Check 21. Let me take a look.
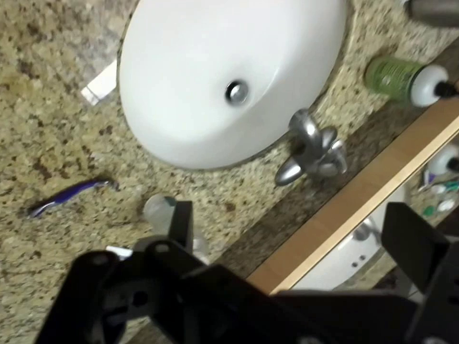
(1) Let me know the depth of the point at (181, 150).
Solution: The camera is 549 mm from the point at (181, 150).
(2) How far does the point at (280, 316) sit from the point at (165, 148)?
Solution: They're about 474 mm apart.
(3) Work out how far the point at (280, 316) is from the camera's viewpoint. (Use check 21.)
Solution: It's about 76 mm away.
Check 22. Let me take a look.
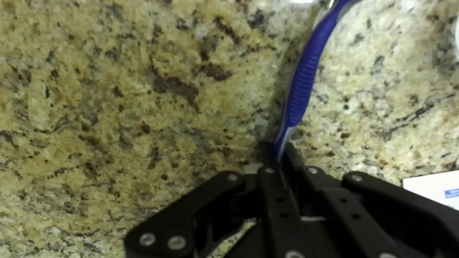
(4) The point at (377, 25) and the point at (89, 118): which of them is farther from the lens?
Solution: The point at (89, 118) lies farther out.
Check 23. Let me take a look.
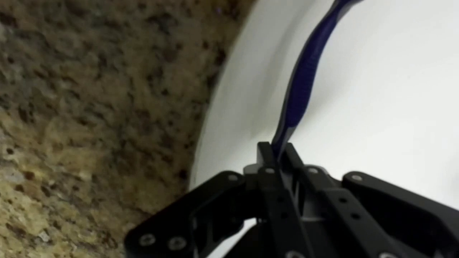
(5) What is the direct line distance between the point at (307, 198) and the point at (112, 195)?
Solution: Looks like 97 mm.
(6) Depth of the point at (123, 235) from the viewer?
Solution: 145 mm or so.
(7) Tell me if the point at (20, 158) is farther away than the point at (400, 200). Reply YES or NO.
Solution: YES.
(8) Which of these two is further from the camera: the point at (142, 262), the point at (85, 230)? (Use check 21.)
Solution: The point at (85, 230) is the farther one.
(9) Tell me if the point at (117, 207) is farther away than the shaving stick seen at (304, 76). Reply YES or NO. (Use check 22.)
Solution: YES.
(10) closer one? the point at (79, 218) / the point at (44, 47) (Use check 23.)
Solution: The point at (44, 47) is closer to the camera.
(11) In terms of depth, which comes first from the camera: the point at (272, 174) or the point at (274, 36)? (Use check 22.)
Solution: The point at (272, 174) is in front.
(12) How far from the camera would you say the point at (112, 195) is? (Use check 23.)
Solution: It's 135 mm away.
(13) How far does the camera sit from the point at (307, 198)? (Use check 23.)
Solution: The depth is 119 mm.
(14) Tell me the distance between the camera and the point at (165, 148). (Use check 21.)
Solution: 533 mm, roughly.
